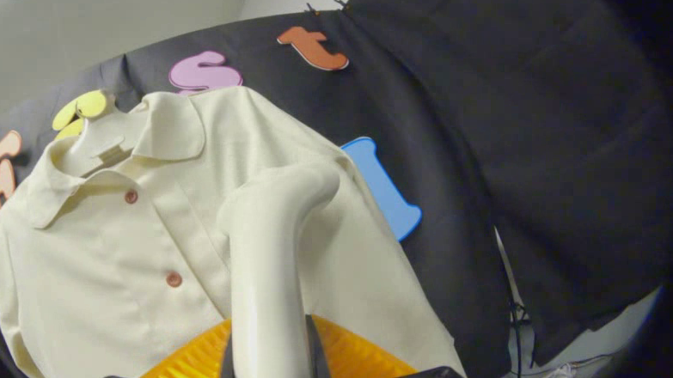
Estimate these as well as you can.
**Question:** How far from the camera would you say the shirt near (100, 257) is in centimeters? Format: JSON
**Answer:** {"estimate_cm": 17.5}

